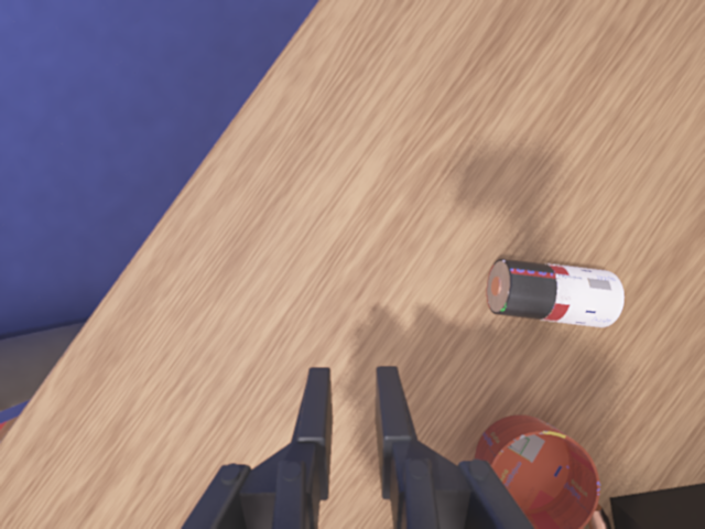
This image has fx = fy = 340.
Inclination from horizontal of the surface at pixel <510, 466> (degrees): 0
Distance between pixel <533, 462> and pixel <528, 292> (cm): 11
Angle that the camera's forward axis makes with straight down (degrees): 0
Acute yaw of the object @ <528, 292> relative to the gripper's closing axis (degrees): 8
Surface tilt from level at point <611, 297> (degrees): 6
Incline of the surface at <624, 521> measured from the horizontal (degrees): 90
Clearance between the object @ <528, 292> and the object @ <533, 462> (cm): 6
